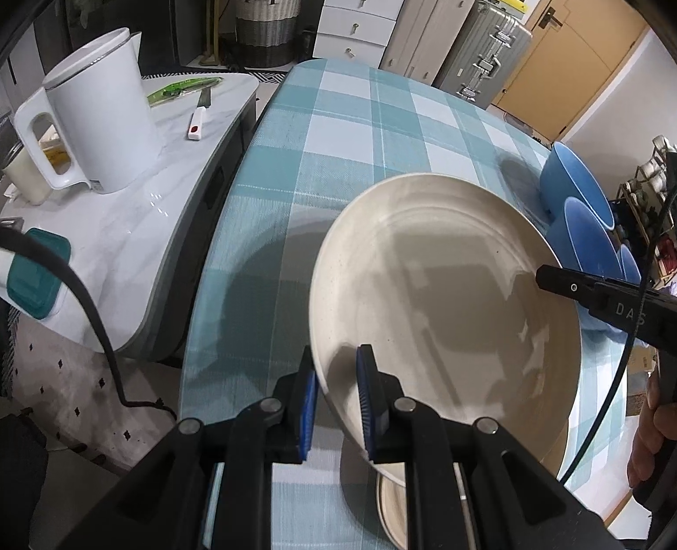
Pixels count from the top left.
Weighing the spot at (156, 99) against the spot at (511, 254) for camera distance, the nearer is the spot at (511, 254).
The estimated depth of the spot at (264, 78) from the camera is 104 cm.
The distance between the lens and the spot at (409, 375) is 13 cm.
